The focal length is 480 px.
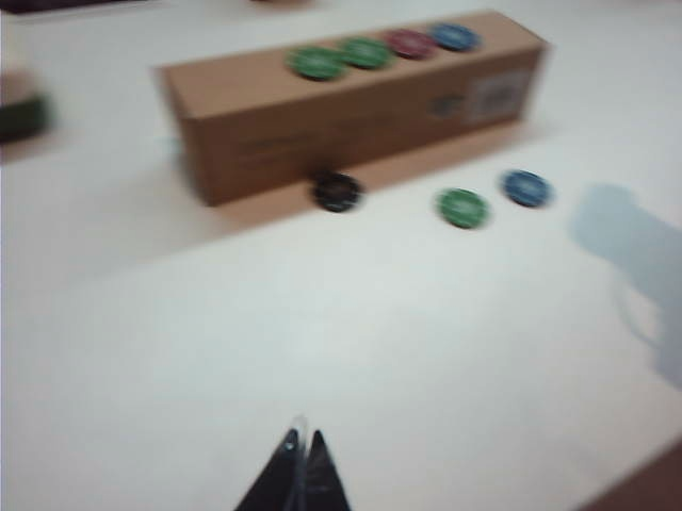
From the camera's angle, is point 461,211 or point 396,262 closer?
point 396,262

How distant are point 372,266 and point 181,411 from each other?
0.455 feet

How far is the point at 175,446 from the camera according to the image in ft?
0.75

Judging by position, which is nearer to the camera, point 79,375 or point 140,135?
point 79,375

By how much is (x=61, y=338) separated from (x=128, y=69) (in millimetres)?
263

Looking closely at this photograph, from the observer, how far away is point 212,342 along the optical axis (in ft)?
0.87

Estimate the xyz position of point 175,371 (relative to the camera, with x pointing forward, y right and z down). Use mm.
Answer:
(252, -91, 59)

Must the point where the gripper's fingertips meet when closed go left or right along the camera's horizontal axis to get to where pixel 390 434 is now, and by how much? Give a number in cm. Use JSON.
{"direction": "right", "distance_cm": 2.9}

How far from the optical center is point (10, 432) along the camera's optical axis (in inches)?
8.88

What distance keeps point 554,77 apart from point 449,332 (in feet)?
1.09

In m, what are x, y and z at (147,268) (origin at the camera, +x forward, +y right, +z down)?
(0.291, -0.122, 0.007)

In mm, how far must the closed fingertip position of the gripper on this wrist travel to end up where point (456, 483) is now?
163

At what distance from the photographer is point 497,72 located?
1.223 ft

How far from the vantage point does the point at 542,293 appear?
0.31 meters

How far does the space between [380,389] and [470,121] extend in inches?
9.55

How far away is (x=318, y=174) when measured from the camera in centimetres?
35.3

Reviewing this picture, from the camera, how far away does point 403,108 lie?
1.146 feet

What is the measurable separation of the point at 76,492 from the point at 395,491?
14.2 cm

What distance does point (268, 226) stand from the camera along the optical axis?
322 mm

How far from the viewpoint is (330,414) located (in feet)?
0.80

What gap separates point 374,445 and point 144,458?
10.7cm

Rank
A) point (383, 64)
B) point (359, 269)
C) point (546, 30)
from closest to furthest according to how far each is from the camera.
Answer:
point (359, 269), point (383, 64), point (546, 30)

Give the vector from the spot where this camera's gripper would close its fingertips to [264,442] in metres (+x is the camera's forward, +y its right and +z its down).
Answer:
(0.139, -0.032, 0.051)

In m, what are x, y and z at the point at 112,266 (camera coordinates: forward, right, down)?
(0.290, -0.142, 0.006)

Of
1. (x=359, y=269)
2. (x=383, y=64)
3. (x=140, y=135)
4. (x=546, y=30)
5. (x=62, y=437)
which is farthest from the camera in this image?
(x=546, y=30)

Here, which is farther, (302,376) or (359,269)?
(359,269)

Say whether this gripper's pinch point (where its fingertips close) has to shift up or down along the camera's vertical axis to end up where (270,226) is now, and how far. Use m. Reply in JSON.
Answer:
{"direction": "up", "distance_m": 0.058}
